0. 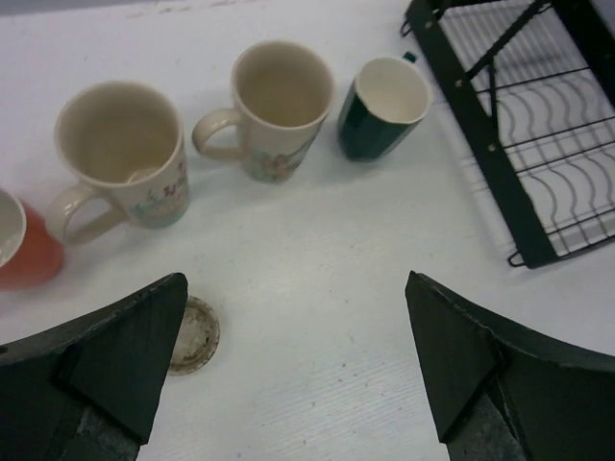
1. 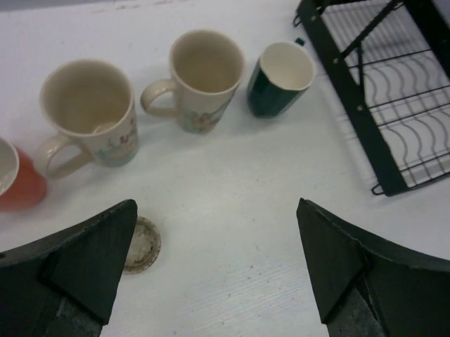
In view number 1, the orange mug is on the left.
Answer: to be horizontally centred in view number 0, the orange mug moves right.
